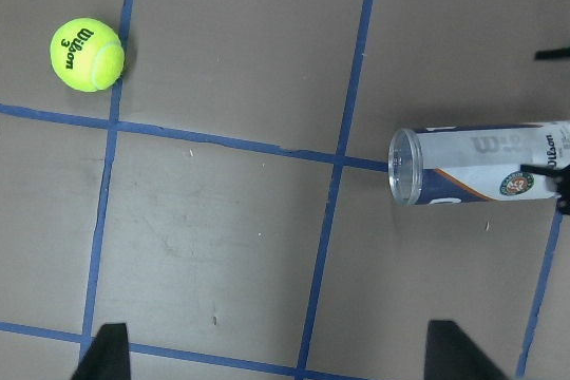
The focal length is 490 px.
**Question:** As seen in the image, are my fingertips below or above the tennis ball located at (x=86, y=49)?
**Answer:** Below

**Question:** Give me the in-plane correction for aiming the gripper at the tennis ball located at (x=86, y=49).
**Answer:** Left 156 millimeters / up 124 millimeters

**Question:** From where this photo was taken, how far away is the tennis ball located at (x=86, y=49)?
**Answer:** 438 millimeters

